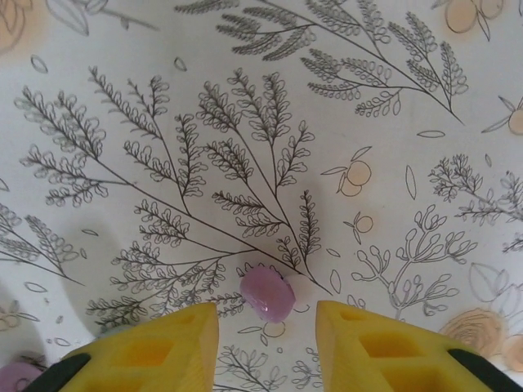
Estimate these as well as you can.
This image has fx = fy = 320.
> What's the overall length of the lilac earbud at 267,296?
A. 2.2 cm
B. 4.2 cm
A
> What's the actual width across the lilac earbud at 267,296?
1.5 cm
